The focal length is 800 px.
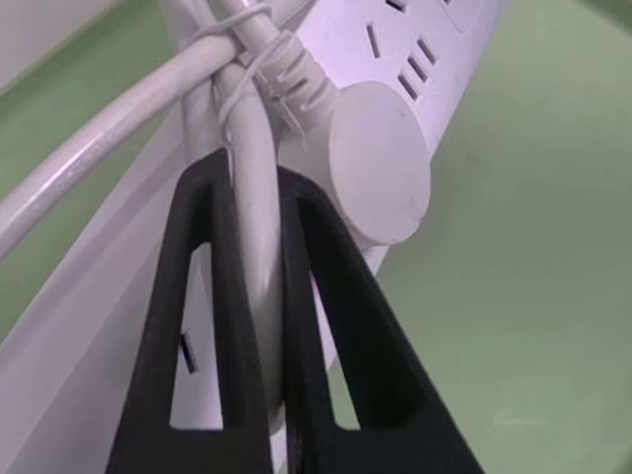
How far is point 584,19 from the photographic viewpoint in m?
0.378

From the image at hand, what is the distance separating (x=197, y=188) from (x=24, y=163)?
0.596 ft

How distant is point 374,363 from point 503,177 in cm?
22.8

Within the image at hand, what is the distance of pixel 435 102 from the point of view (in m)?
0.238

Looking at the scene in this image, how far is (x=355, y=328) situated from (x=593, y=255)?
21.9 centimetres

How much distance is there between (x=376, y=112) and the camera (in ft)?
0.634

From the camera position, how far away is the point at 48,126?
0.312m

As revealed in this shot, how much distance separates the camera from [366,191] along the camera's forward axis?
186 millimetres

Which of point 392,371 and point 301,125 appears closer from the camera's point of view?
point 392,371

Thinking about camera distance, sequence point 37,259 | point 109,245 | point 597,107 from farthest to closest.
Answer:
point 597,107 → point 37,259 → point 109,245

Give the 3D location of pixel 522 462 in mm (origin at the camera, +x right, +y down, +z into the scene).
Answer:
(68, 76, 286)

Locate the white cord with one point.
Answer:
(84, 134)

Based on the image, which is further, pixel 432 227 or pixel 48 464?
pixel 432 227

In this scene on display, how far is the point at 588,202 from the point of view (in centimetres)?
33.5

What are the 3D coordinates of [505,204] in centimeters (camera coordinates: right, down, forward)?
(7.2, -1.3, 32.9)

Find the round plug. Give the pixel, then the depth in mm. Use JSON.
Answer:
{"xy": [375, 163], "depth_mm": 190}

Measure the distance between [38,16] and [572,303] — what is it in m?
0.249

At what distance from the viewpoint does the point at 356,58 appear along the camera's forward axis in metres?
0.215

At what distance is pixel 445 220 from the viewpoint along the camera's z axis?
1.055 ft
